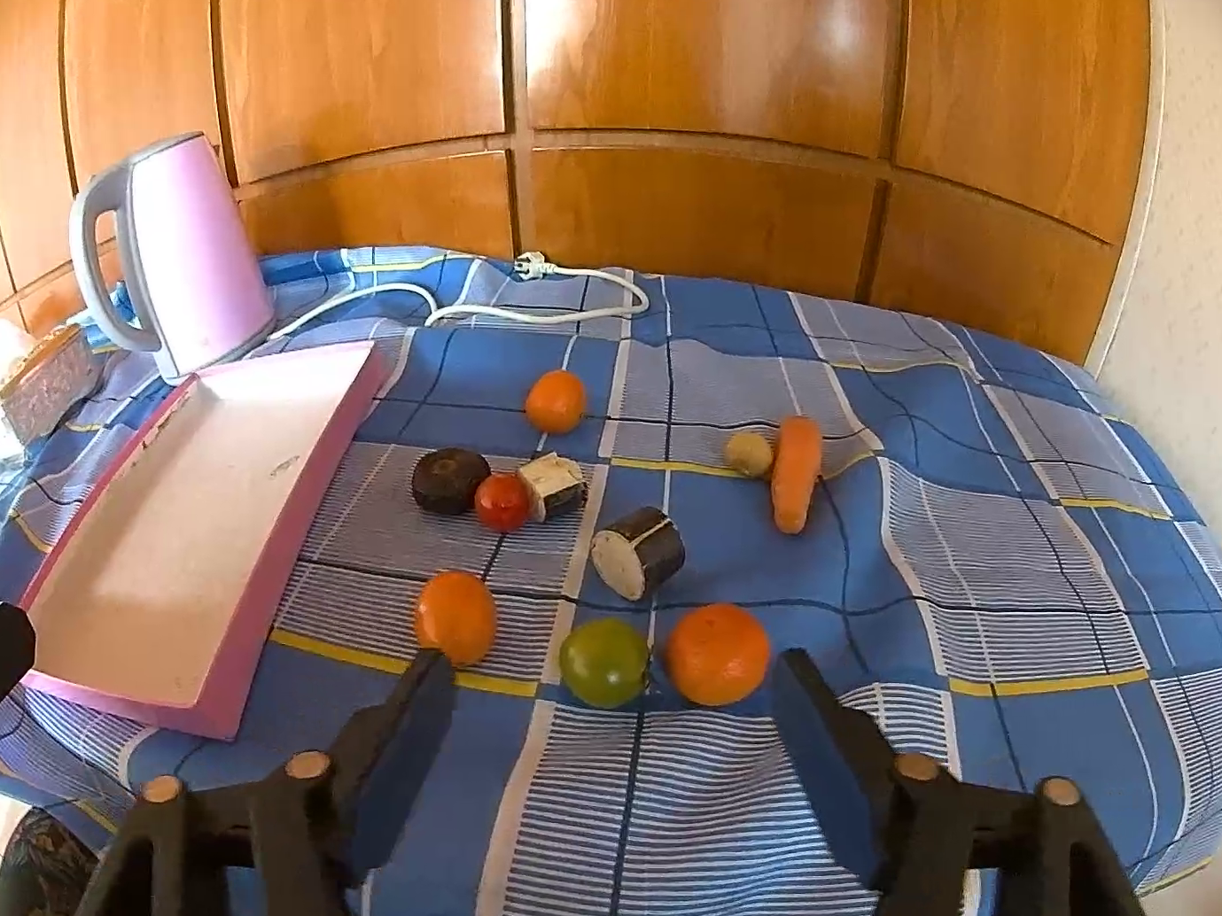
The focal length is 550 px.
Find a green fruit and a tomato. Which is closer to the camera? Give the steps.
Green fruit: at (604, 654), depth ≈ 18.9 cm
Tomato: at (501, 501), depth ≈ 25.8 cm
Comparison: 18.9 < 25.8
Answer: green fruit
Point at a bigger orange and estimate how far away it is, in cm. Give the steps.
Pixel: (718, 646)
Edges: (717, 603), (717, 705)
Span in the image = 705 - 603 = 102 px
True span ≈ 3.8 cm
Depth = focal length × true span / span in the image = 550 × 3.8 / 102 = 20.5 cm
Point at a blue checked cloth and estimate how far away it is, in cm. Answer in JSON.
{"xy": [999, 578], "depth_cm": 24.4}
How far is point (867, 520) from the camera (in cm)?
26.4
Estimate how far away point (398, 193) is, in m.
0.50
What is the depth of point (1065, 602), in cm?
22.7
